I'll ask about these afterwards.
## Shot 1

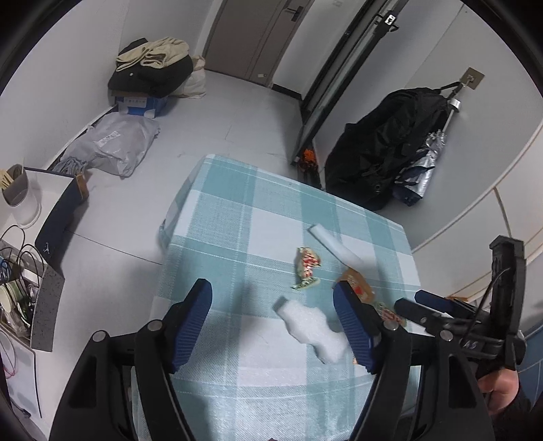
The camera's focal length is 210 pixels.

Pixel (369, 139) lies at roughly 17.5 inches from the camera.
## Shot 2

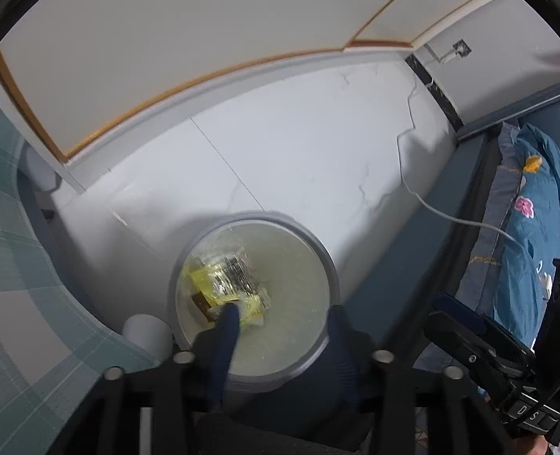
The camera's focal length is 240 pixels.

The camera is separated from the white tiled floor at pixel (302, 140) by 23.9 inches.
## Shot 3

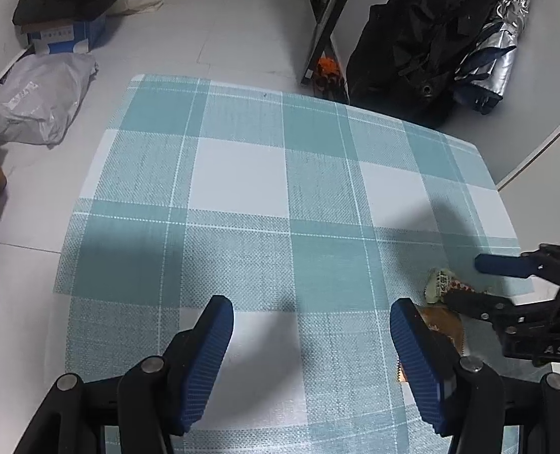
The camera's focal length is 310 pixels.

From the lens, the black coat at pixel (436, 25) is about 13.6 inches away.
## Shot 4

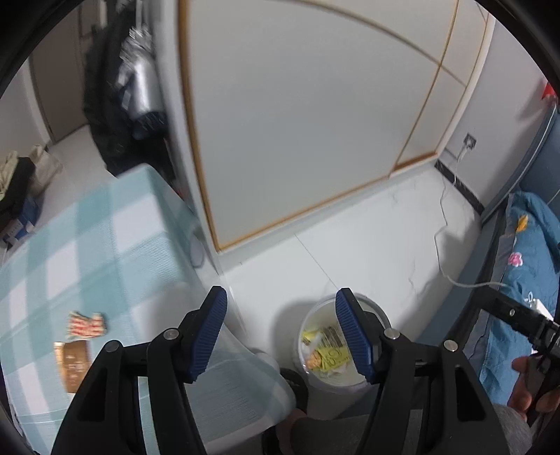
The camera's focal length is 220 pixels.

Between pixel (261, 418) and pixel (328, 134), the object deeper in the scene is pixel (328, 134).
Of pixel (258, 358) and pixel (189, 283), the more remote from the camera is pixel (258, 358).
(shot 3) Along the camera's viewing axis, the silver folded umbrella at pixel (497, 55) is 12.2 inches out.
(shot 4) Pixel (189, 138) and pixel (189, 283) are 8.3 inches apart.
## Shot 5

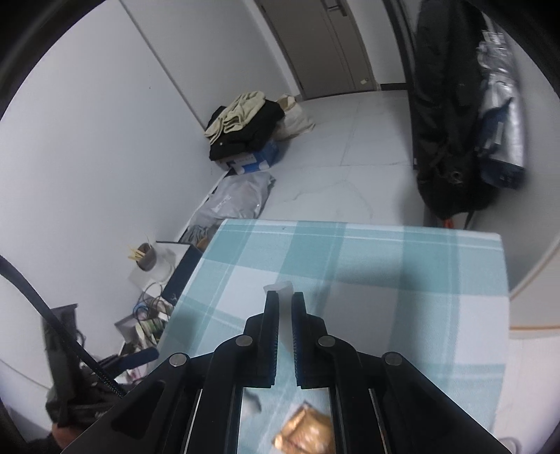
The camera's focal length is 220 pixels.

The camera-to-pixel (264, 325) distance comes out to 3.5 inches.
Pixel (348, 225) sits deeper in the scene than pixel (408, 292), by 3.1 inches.
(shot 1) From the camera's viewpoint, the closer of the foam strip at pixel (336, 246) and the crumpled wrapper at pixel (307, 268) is the crumpled wrapper.
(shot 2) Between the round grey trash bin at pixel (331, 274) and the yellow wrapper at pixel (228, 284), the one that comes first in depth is the round grey trash bin.
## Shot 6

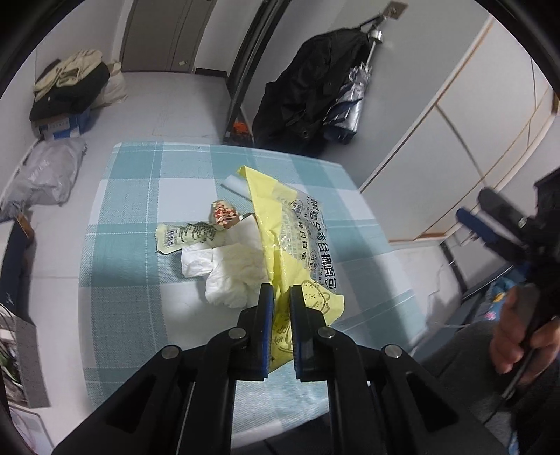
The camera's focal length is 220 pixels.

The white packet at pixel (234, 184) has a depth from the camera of 10.6 inches.
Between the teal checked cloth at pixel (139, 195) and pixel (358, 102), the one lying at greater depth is pixel (358, 102).
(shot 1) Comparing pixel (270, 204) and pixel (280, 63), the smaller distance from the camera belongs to pixel (270, 204).
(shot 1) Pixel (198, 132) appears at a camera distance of 39.5 inches.
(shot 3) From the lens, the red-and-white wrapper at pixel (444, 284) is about 8.8 inches away.
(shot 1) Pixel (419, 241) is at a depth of 16.6 inches.
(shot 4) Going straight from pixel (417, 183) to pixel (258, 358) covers 48.4 inches.
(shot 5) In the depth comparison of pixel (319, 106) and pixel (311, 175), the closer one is pixel (311, 175).
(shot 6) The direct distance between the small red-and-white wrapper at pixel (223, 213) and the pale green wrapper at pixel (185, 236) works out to 2.1 inches.
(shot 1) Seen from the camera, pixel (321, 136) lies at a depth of 45.1 inches.
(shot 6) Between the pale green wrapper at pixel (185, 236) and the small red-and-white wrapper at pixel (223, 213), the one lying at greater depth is the small red-and-white wrapper.
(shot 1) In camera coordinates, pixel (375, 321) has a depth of 2.9 inches.
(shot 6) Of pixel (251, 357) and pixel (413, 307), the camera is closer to pixel (251, 357).
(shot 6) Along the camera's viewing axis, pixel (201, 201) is 9.5 inches out.
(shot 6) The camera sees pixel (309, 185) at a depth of 13.6 inches.
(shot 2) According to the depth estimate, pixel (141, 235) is 16.7 inches from the camera.
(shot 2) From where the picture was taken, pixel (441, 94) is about 38.8 inches away.
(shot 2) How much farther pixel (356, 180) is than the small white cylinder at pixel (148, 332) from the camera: 15.0 inches.
